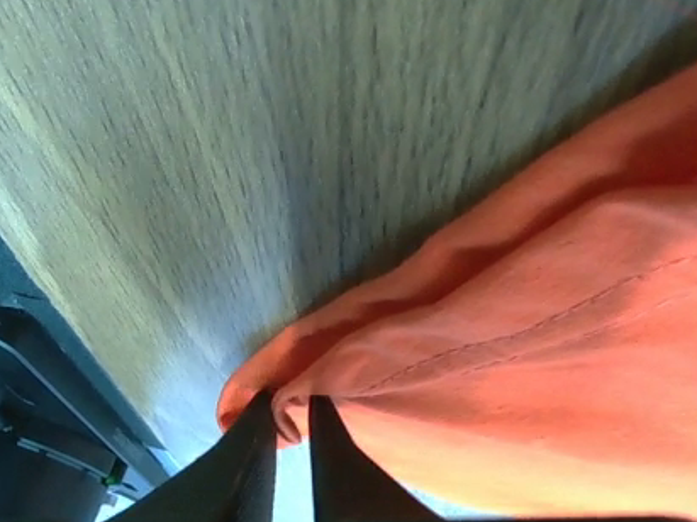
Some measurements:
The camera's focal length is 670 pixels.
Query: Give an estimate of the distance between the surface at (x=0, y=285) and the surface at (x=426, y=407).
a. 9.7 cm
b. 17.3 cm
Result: a. 9.7 cm
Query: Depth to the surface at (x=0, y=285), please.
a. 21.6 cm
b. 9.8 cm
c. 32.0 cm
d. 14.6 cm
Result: d. 14.6 cm
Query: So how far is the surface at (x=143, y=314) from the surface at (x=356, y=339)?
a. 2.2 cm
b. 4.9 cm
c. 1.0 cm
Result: b. 4.9 cm
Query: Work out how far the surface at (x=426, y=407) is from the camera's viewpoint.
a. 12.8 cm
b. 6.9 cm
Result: a. 12.8 cm
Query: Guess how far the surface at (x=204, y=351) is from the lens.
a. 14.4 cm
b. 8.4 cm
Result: a. 14.4 cm
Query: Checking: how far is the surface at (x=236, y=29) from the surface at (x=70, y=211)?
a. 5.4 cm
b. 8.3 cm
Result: a. 5.4 cm
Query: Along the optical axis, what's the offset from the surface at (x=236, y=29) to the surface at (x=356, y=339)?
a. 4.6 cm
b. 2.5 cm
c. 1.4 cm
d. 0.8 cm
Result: a. 4.6 cm
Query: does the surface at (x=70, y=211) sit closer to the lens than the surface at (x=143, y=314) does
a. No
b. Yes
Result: b. Yes
